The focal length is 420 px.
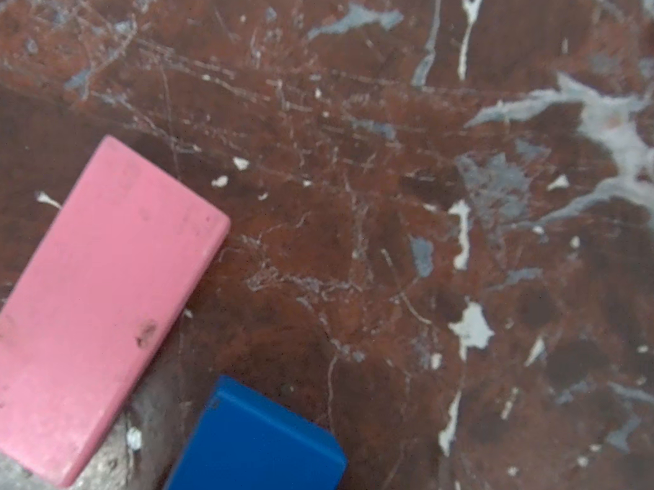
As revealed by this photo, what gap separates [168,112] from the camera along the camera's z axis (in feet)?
0.308

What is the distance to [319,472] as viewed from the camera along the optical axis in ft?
0.254

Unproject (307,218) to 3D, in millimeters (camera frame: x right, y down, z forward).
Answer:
(-6, -5, 99)

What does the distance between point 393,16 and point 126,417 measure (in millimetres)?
107

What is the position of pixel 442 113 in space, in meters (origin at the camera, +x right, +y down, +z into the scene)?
(0.026, -0.028, 0.107)

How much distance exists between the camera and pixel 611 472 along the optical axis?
4.40 inches

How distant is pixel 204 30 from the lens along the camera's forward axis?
0.317ft

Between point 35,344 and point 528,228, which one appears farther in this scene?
point 528,228

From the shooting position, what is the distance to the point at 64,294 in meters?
0.074

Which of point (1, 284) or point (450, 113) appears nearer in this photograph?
point (1, 284)

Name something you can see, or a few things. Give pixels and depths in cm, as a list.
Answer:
- loose pink block (88,308): 7.4 cm
- blue cube (250,486): 7.5 cm

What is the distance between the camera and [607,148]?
4.54 inches

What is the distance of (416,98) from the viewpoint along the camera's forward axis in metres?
0.106

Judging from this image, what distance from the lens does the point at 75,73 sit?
3.55 inches

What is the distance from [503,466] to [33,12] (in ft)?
0.485

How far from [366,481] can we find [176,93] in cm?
9.6
